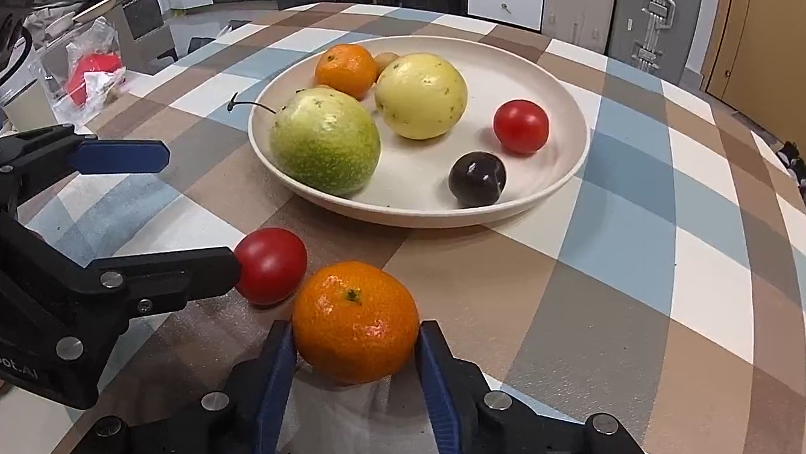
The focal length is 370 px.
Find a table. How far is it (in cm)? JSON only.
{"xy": [639, 306], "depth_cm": 13.1}
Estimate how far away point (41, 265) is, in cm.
7.7
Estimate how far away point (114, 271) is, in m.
0.093
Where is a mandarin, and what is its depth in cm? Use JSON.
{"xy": [355, 322], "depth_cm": 10.9}
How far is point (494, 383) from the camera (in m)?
0.123
